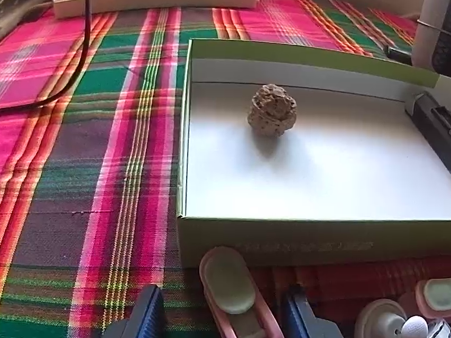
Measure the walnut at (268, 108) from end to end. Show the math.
Actual span ≈ 2.7 cm
Endpoints: (254, 94), (288, 128)
Span in the image = sqrt((288 - 254)^2 + (128 - 94)^2) = 48 px
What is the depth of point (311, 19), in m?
0.340
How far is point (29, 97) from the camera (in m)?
0.205
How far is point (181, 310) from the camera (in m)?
0.125
